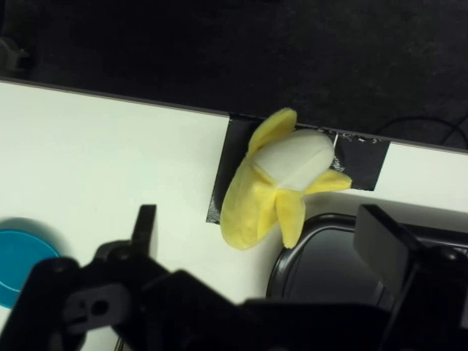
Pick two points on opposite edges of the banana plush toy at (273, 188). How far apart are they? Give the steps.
Actual size ~ 11.8 cm
Edge pixels: (224, 240), (325, 134)
Apparent size = sqrt((325 - 224)**2 + (240 - 134)**2) = 146 px
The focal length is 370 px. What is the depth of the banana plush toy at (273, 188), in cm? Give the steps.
Depth = focal length * actual size / apparent size = 370 * 11.8 / 146 = 29.9 cm
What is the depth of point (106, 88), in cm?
112.7
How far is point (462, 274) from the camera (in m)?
0.103
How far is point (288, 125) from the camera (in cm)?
30.5
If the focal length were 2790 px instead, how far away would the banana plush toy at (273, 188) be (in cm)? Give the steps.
Depth = focal length * actual size / apparent size = 2790 * 11.8 / 146 = 225.5 cm
